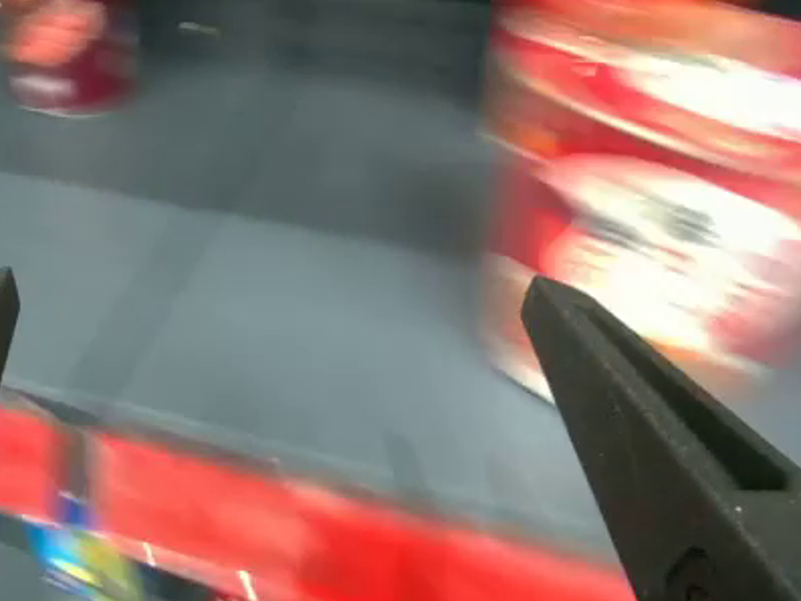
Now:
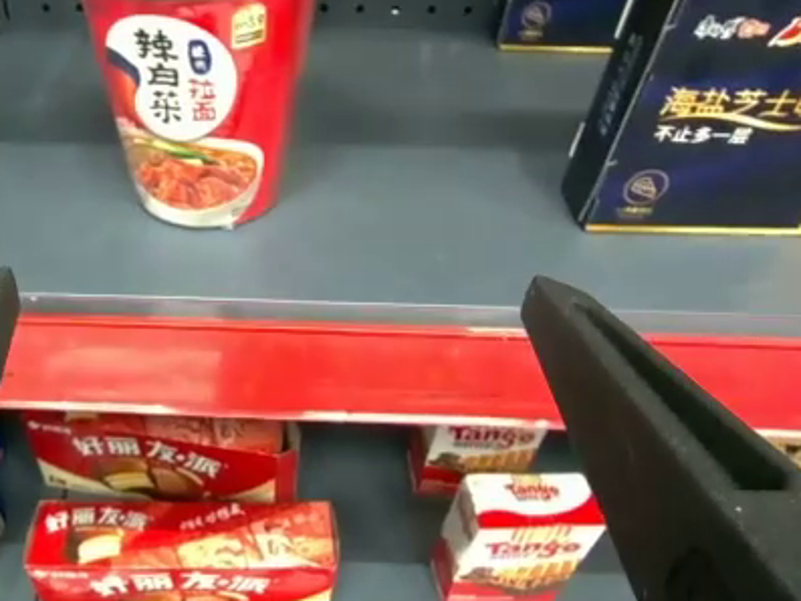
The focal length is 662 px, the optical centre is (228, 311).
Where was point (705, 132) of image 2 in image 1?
out of view
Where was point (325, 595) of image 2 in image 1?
out of view
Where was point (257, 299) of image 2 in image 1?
hidden
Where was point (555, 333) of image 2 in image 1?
on the gripper
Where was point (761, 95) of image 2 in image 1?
out of view
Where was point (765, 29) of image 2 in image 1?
out of view
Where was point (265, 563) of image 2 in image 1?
out of view
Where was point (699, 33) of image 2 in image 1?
out of view
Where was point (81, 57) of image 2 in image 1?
[394, 119]
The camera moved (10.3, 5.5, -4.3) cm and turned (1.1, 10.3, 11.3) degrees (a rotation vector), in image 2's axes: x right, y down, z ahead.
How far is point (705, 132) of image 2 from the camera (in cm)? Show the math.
Same point in image 1: out of view, so can't triangulate
Depth by eye ≈ 26.9 cm
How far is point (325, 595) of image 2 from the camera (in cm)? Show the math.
Same point in image 1: out of view, so can't triangulate
Depth by eye ≈ 55.1 cm
